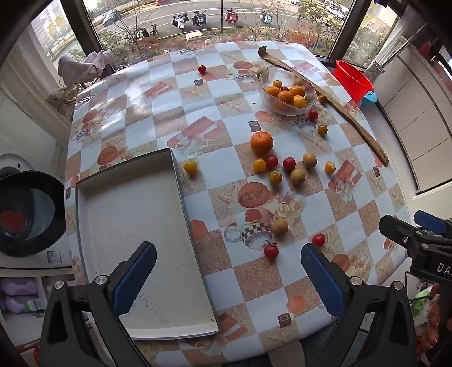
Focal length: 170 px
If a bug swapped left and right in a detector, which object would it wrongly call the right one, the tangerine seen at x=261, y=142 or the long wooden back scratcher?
the tangerine
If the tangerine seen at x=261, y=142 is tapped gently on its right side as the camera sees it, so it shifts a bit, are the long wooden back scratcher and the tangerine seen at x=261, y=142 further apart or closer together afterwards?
further apart
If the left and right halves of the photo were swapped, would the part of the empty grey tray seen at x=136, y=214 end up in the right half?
yes
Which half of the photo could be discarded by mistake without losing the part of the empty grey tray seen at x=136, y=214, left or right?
right
